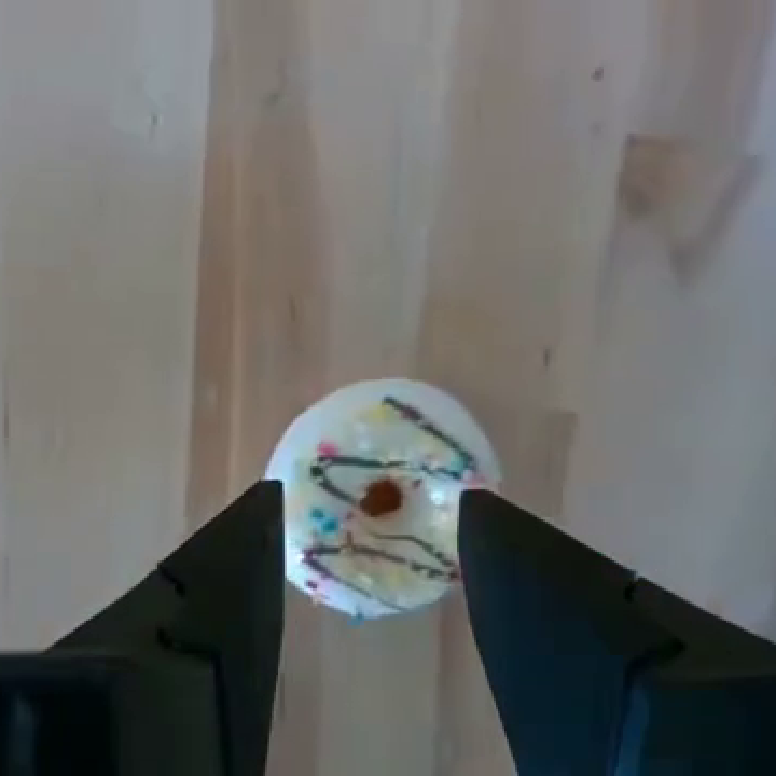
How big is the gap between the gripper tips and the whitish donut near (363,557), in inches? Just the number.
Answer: 1
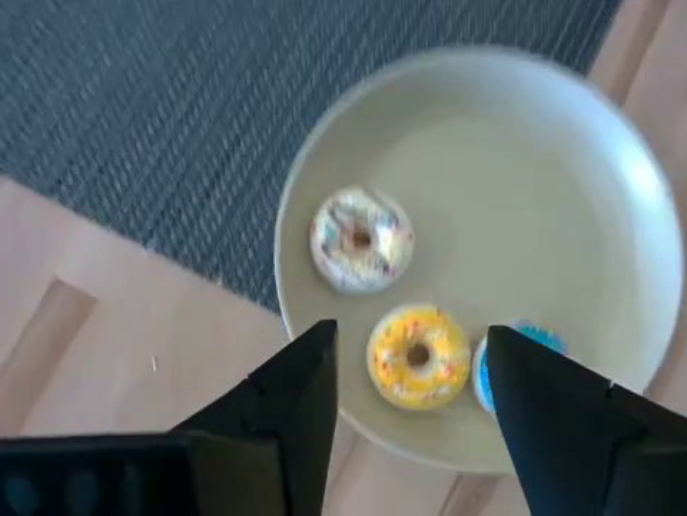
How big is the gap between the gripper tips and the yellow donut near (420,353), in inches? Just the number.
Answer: 5
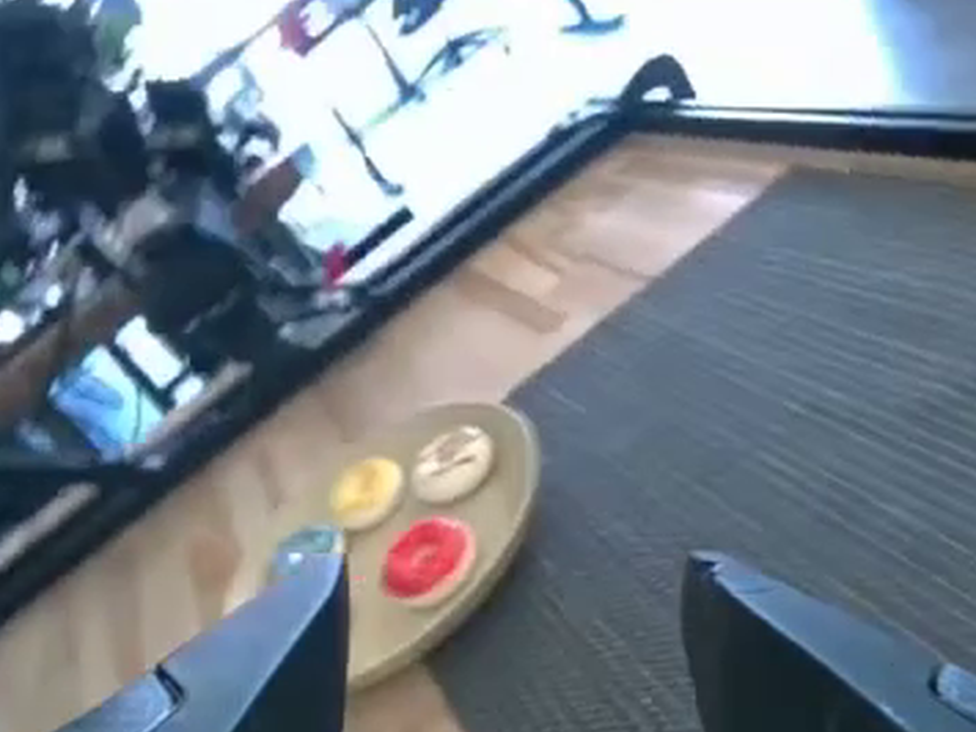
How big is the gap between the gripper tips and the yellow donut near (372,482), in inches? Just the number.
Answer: 17
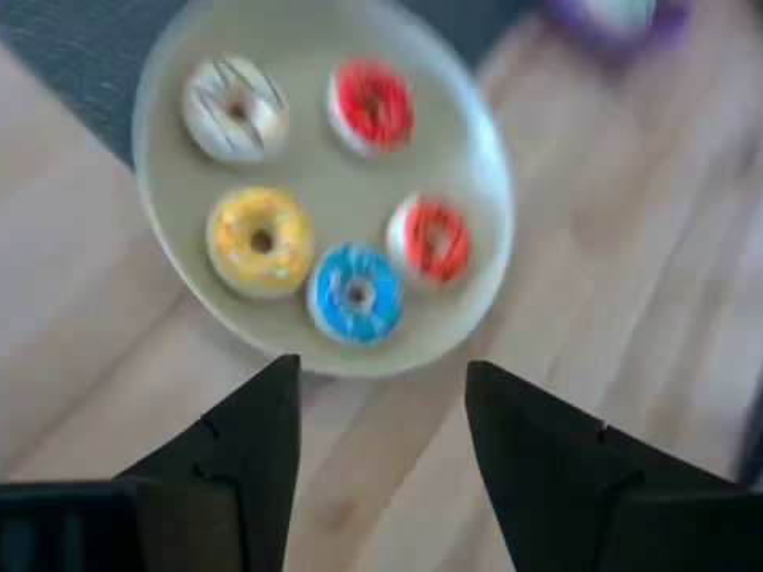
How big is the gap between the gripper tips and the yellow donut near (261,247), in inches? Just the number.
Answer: 5
